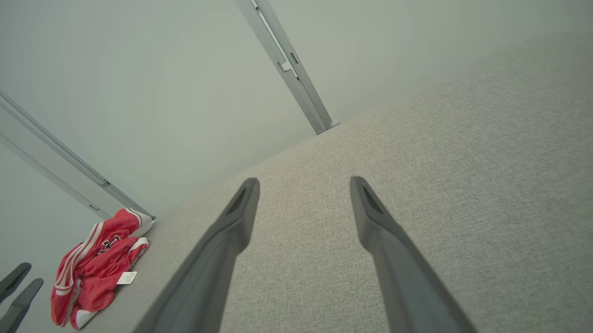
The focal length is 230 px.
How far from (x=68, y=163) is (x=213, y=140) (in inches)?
26.36

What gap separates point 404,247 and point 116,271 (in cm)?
58.4

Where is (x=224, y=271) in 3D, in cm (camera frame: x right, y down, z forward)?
(-2.2, 3.3, 7.1)

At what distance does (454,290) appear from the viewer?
0.542ft

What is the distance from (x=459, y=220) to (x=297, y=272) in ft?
0.54

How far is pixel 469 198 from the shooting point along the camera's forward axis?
205 millimetres

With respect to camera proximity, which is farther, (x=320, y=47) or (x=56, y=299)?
(x=320, y=47)

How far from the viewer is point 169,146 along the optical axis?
91.3cm

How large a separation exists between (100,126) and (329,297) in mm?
1094

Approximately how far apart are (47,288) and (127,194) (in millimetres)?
468

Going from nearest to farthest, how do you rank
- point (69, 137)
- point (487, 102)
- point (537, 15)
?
point (487, 102) < point (537, 15) < point (69, 137)

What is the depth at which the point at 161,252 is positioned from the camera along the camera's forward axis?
1.493ft

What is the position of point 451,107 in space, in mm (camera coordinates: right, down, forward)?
(215, -82, 313)

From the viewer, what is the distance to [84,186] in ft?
3.16

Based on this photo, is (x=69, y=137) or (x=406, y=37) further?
(x=69, y=137)

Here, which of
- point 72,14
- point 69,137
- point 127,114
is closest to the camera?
point 72,14

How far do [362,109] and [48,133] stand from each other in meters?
1.30

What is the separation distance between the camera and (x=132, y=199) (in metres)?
1.12

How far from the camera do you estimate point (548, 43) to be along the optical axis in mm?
320

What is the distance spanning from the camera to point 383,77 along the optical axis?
696 mm

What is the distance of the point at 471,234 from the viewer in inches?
7.24

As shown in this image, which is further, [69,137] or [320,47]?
[69,137]

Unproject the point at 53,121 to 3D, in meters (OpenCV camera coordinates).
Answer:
(-1.004, -0.186, 0.897)
